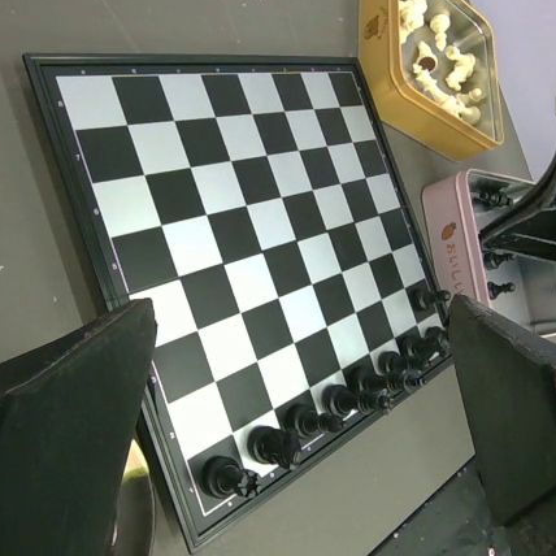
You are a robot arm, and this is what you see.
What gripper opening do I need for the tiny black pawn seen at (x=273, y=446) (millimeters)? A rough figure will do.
21 millimetres

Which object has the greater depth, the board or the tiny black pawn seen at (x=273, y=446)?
the board

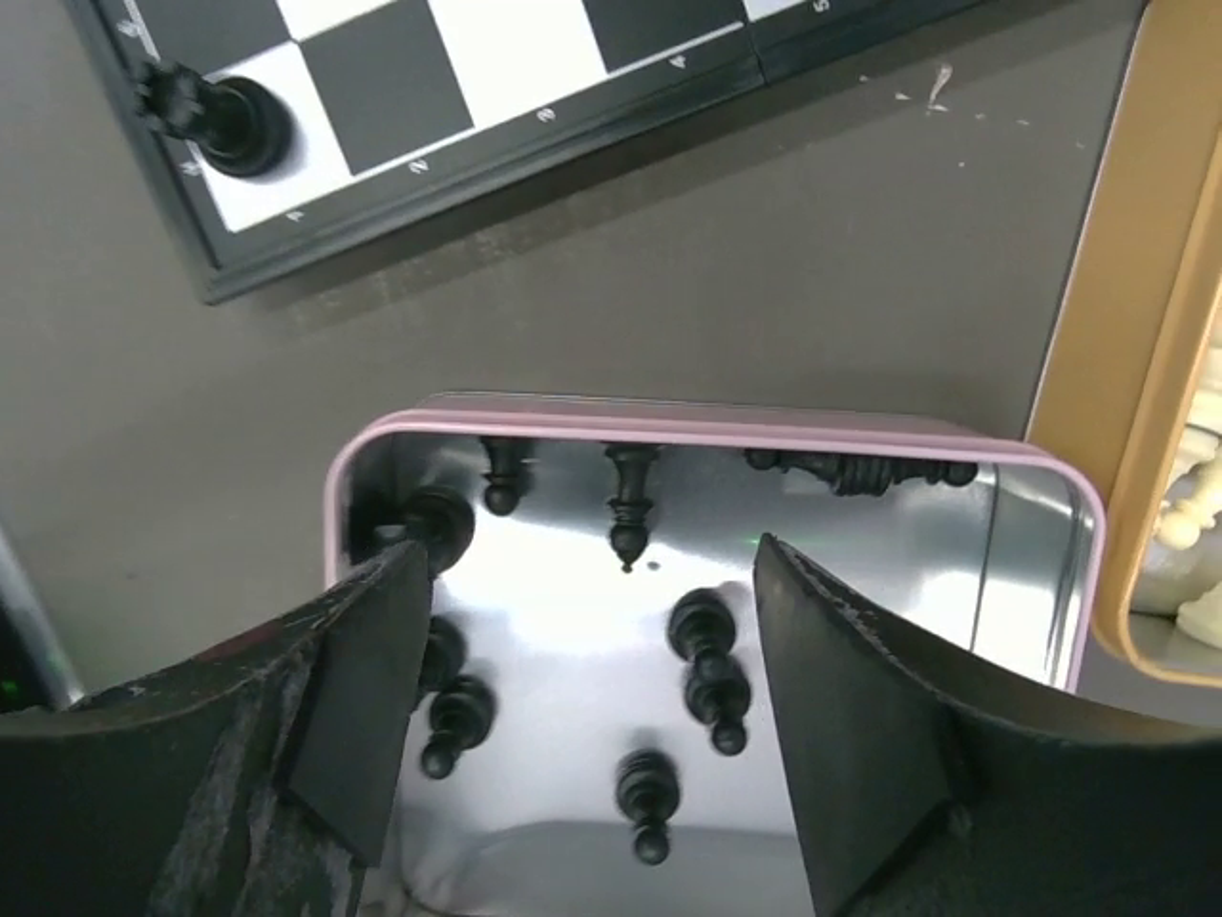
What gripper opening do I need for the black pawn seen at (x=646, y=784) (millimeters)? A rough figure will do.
18 millimetres

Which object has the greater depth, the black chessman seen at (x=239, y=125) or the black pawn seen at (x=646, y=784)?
the black pawn

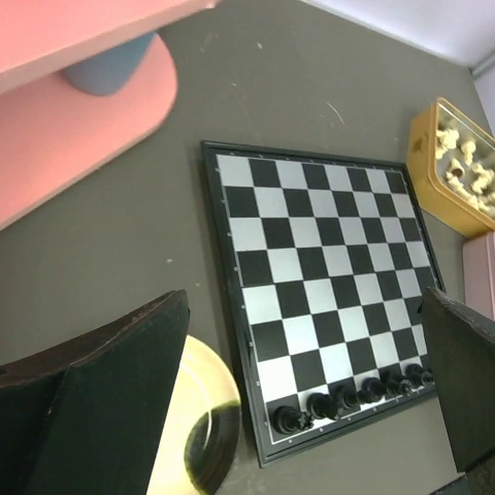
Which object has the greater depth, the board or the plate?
the board

